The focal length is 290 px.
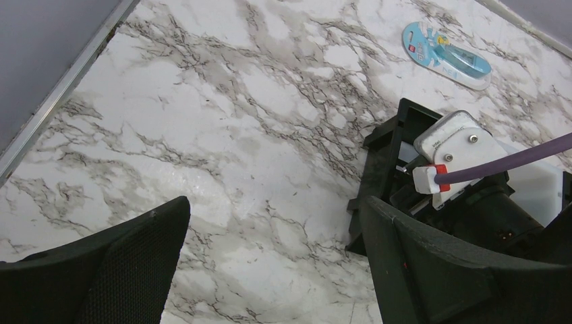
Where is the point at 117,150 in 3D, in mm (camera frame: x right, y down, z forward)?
(-187, -16, 317)

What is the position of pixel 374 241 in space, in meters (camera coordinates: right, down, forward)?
(0.037, 0.033, 0.126)

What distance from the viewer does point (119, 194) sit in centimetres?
30.8

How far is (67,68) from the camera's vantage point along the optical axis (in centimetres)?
32.6

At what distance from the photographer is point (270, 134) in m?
0.365

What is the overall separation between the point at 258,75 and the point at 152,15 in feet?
0.488

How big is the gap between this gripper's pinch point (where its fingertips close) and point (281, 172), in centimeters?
21.0

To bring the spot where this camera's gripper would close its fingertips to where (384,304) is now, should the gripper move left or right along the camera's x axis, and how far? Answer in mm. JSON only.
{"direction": "right", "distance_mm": 45}

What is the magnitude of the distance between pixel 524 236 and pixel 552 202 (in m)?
0.210

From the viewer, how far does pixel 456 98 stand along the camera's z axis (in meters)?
0.457

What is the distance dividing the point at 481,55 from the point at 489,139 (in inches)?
15.16

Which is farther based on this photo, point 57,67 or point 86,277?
point 57,67

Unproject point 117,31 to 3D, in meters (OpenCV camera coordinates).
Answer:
(-0.204, -0.160, 0.345)

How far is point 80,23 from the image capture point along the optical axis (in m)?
0.328

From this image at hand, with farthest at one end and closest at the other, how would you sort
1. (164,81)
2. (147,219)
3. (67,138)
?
(164,81), (67,138), (147,219)

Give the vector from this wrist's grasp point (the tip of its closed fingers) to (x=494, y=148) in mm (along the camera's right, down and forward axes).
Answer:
(148, -30, 50)

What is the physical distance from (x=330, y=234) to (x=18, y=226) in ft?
1.061

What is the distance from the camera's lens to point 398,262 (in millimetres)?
100

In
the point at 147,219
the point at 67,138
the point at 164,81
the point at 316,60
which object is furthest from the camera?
the point at 316,60

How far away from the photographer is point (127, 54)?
341 millimetres

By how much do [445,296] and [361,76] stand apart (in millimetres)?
388

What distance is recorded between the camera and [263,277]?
327 millimetres

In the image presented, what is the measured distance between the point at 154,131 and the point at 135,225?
259mm

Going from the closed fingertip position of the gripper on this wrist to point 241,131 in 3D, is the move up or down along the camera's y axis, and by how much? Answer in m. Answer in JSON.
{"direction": "up", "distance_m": 0.059}

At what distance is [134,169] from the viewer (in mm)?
317

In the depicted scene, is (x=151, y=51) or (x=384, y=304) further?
(x=151, y=51)

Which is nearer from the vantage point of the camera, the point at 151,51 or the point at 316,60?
the point at 151,51
